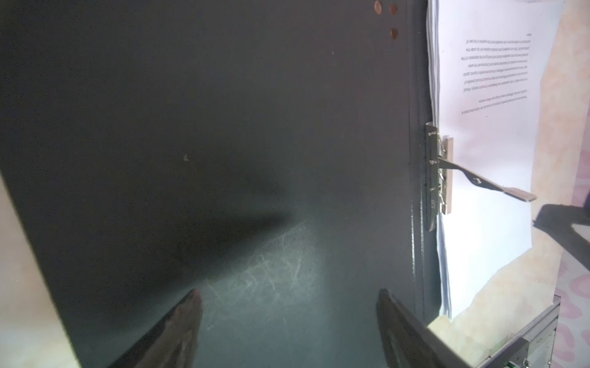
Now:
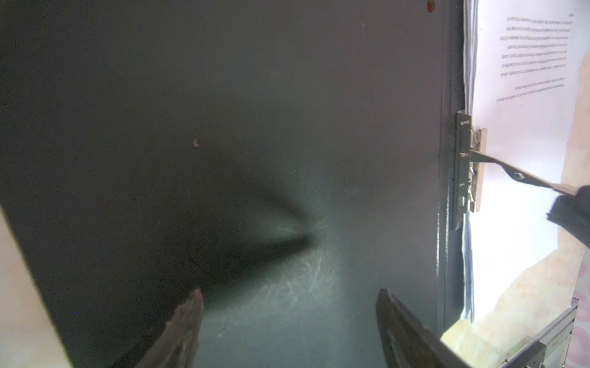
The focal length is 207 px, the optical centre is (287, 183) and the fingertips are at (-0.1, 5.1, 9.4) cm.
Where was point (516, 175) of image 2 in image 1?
[474, 180]
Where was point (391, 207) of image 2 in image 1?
[366, 210]
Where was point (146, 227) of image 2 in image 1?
[141, 229]
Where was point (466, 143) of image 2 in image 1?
[434, 151]
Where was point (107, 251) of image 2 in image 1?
[107, 252]
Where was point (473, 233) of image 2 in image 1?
[446, 234]
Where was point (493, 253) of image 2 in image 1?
[468, 252]
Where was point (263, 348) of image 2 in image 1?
[249, 340]
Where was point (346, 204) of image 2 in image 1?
[323, 208]
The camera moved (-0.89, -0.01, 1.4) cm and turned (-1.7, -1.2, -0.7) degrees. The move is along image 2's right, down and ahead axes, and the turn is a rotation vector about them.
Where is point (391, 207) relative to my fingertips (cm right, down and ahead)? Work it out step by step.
In image 1: (366, 210)
Lens distortion: small
With the camera's turn undone = (366, 210) rotated by (1.7, 1.2, 0.7) degrees = (370, 205)
Parallax in x = 370 - 391 = -21 px
Pixels from centre = 370 - 287 = 83 px
Depth = (focal length * move right - pixels from centre * move ahead) / parallax = (207 * (-0.89) - 83 * 1.4) / (-21) = (-184.23 - 116.2) / (-21) = -300.43 / (-21) = 14.3 cm
Right of the camera: about 7.2 cm
Down from the camera: about 1.5 cm
From the fingertips = (right, down, depth) - fingertips = (7.2, 1.5, 14.3) - (-0.1, 5.1, 9.4) = (7.3, -3.6, 4.9) cm
If I closed now, would that point be between the fingertips? no
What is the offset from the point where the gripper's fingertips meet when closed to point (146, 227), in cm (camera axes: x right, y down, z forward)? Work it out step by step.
In image 1: (141, 229)
Lens distortion: small
With the camera's turn undone = (141, 229) rotated by (1.7, 1.2, 0.7) degrees = (148, 220)
Parallax in y = 220 - 227 = -7 px, too small to triangulate
Estimated depth: about 8.5 cm
Right of the camera = (x - centre x) * depth / focal length = (146 - 287) * 8.5 / 207 = -5.8 cm
Down from the camera = (y - centre y) * depth / focal length = (227 - 183) * 8.5 / 207 = 1.8 cm
From the fingertips = (right, down, depth) - fingertips = (-5.8, 1.8, 8.5) - (-0.1, 5.1, 9.4) = (-5.7, -3.3, -0.9) cm
If I closed now, would that point be between the fingertips? no
